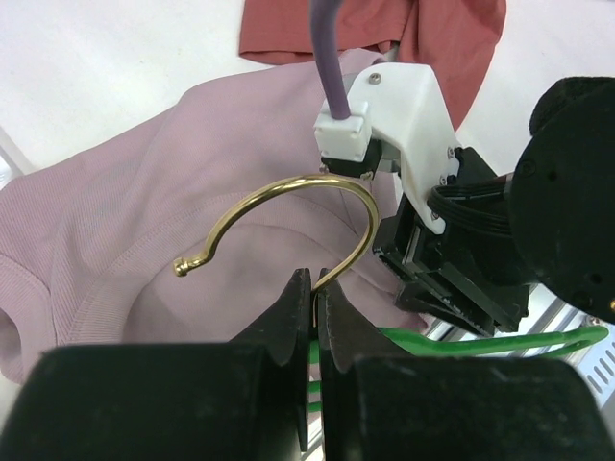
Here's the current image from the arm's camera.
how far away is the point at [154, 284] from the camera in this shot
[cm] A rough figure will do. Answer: 25 cm
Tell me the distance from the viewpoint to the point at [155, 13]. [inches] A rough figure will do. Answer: 13 in
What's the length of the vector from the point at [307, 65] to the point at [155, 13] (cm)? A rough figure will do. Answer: 14 cm
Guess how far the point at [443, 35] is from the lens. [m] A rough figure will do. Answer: 0.34 m
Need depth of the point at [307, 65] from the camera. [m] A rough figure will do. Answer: 0.31 m
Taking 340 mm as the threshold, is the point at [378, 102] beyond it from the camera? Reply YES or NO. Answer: NO
